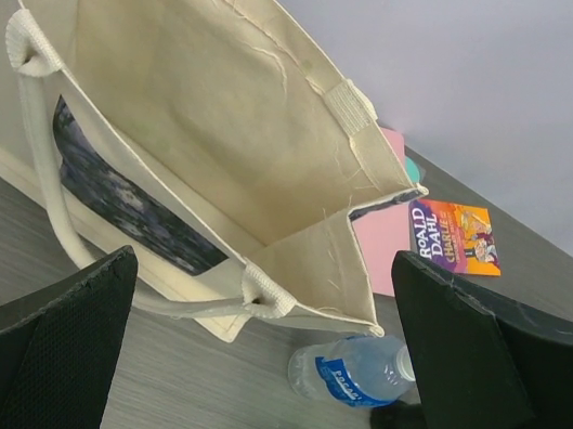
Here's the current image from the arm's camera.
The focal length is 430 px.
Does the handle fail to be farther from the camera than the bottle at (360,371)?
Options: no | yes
yes
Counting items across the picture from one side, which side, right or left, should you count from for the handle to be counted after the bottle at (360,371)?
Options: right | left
right
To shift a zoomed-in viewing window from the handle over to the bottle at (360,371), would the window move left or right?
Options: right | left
right
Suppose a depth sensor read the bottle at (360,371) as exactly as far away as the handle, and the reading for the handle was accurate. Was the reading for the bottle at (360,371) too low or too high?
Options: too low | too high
too low
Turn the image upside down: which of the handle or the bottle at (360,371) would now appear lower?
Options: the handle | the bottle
the handle
